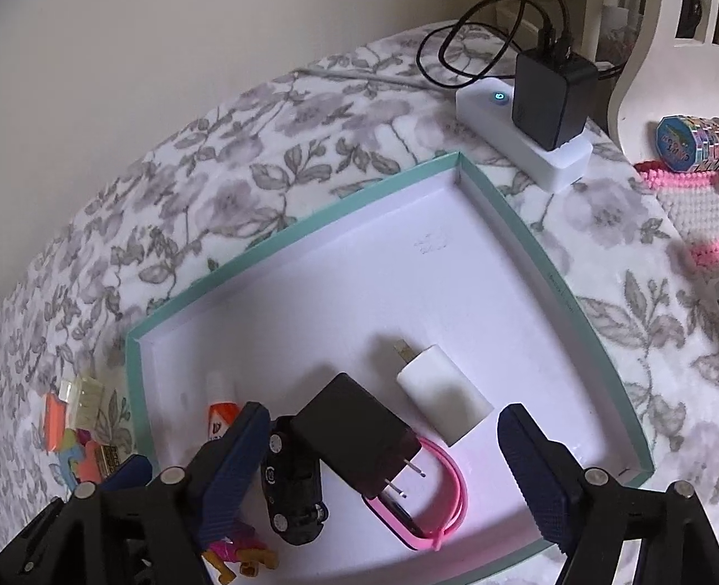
what is distance of the spot at column 111, row 149 to the camera

approximately 389 mm

Please determine how far apart the black plug adapter @ column 356, row 435 and the white charger @ column 444, row 394 are.

approximately 44 mm

Which lies at a shorter distance from the camera: the teal-rimmed box lid @ column 519, row 233 or the spot at column 288, row 236?

the teal-rimmed box lid @ column 519, row 233

Has the black toy car @ column 292, row 494 got more than 110 mm of space between it and the camera? Reply YES or NO.

YES

Would you say the pink watch @ column 433, row 499 is behind the spot at column 582, row 269, depth-wise, from the camera's view? Reply YES or NO.

NO

How much distance lies between the spot at column 111, row 149 and the black toy car @ column 292, row 494, point to point?

approximately 534 mm

Let me know the depth of the spot at column 600, row 417.

approximately 149 mm

Can you tell how far the white charger @ column 444, row 394 is from the camera?

approximately 143 mm

